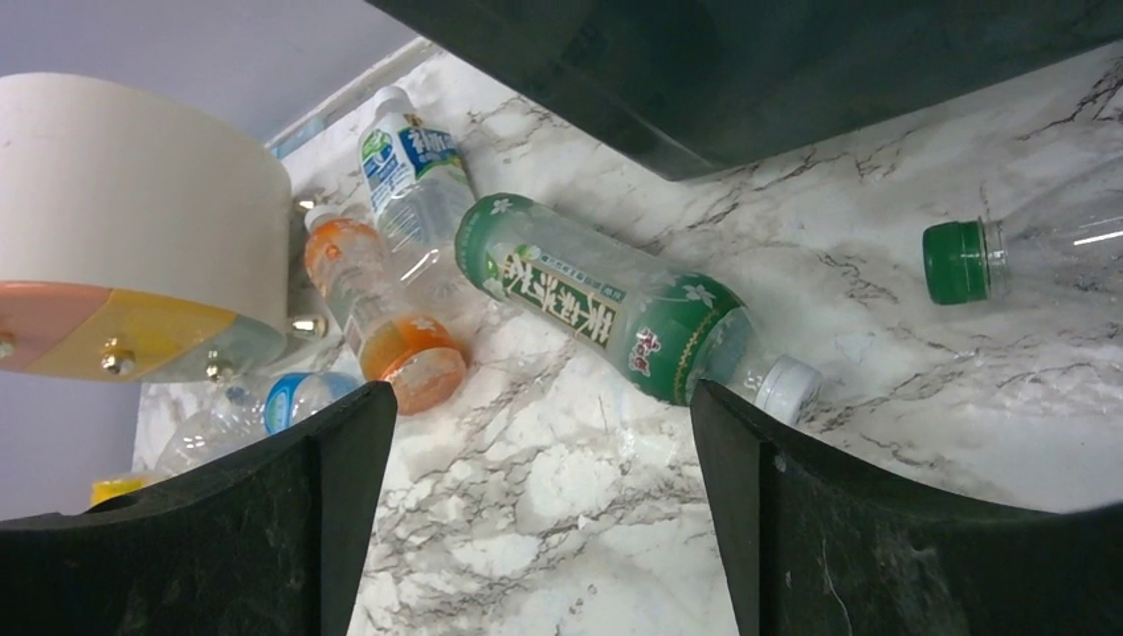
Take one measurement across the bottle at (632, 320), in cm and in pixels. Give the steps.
Actual size ≈ 5.5 cm
Edges: (611, 364), (663, 261)
Size in pixels = sqrt((663 - 611)^2 + (364 - 261)^2) = 115 px
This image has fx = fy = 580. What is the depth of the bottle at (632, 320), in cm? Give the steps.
Depth = focal length * actual size / size in pixels = 580 * 5.5 / 115 = 27.7 cm
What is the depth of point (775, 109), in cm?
24.9
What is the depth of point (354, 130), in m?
0.566
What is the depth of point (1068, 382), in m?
0.219
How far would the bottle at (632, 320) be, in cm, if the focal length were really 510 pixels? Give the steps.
Depth = focal length * actual size / size in pixels = 510 * 5.5 / 115 = 24.4 cm
